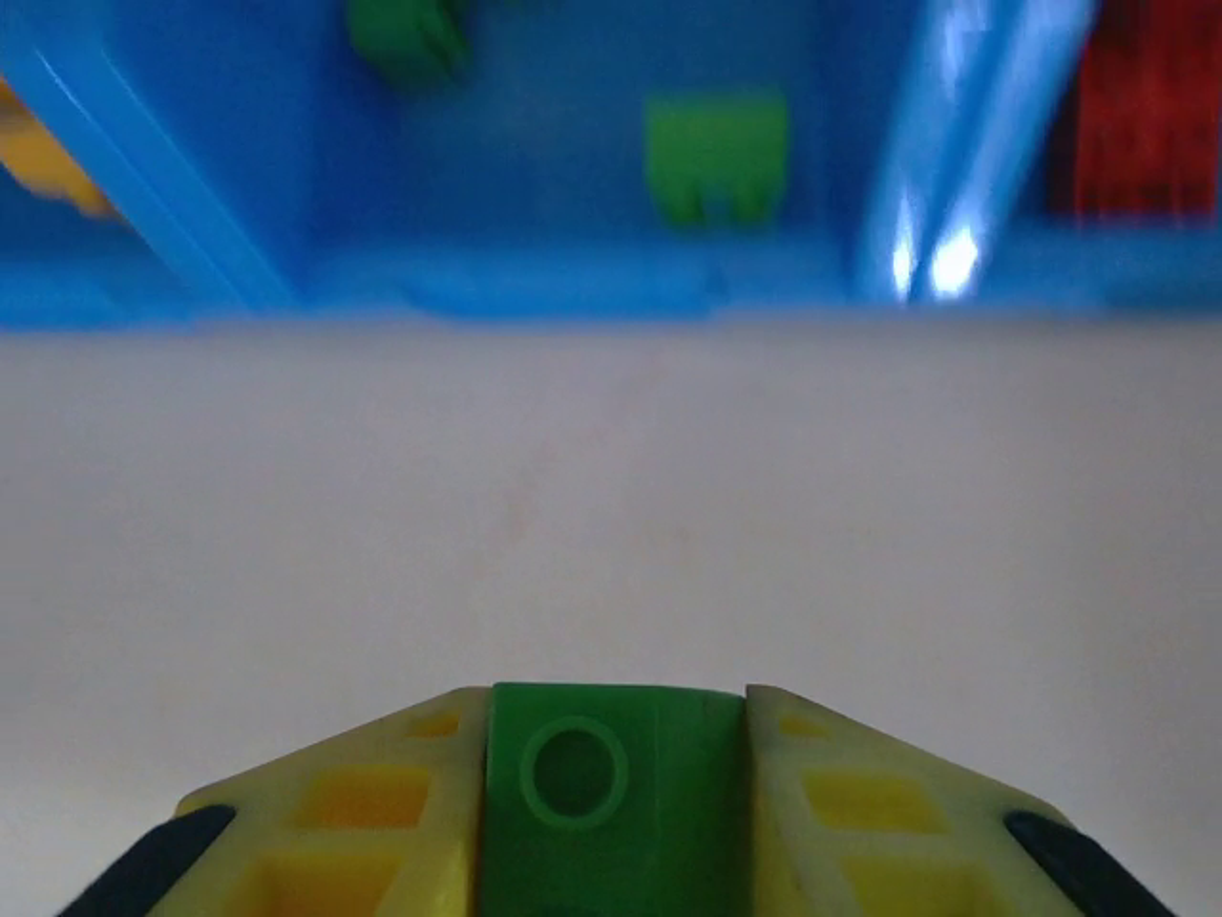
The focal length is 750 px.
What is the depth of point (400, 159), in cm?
22.8
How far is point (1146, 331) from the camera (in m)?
0.20
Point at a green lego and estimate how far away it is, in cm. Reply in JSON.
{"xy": [617, 807], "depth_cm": 6.6}
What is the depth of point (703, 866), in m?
0.07
